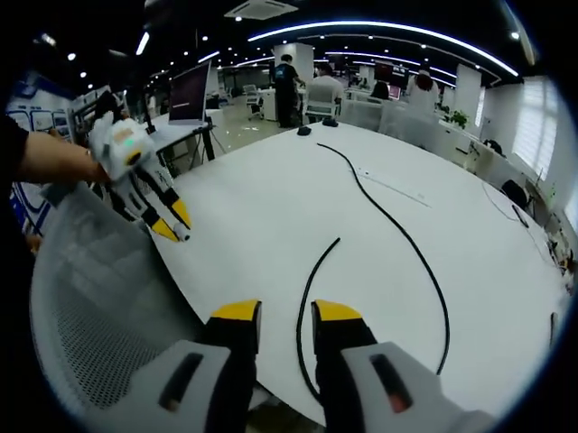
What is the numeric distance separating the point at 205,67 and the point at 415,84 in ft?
7.617

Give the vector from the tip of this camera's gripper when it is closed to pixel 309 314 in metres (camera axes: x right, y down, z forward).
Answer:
(0.026, 0.079, 0.131)

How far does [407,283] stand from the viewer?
0.276 meters

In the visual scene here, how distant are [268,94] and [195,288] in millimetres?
4227

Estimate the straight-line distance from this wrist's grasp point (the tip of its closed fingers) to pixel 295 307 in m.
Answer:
0.158

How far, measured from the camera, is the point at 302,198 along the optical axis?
0.471 meters

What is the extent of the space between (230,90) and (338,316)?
21.872 ft

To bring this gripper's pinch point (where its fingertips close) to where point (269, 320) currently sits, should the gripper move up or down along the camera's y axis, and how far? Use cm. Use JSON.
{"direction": "down", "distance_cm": 8.7}

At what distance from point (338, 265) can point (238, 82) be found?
6.769m

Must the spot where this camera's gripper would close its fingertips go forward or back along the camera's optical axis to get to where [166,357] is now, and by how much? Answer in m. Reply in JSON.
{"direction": "back", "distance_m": 0.081}

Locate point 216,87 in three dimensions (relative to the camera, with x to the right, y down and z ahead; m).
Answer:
(-2.328, -4.219, 4.708)

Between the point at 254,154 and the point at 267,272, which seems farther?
the point at 254,154

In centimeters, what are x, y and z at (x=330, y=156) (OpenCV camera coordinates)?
(14.8, -22.8, 65.9)

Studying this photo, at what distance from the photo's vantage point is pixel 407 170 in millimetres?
587

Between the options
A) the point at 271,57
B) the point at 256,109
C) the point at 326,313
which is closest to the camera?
the point at 326,313

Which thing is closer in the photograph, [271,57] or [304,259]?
[304,259]

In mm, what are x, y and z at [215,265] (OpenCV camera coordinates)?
(-136, 86, 326)

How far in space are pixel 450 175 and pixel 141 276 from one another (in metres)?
1.071

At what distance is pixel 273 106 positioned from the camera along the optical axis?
11.790ft

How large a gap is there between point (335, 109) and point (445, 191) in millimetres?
2442

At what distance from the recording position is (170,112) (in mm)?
673

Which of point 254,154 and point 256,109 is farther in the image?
point 256,109

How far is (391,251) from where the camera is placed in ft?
1.094

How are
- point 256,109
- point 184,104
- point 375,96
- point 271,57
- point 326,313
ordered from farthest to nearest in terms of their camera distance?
1. point 271,57
2. point 256,109
3. point 375,96
4. point 184,104
5. point 326,313

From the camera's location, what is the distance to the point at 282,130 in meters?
3.335

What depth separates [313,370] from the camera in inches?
7.51

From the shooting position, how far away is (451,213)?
1.340ft
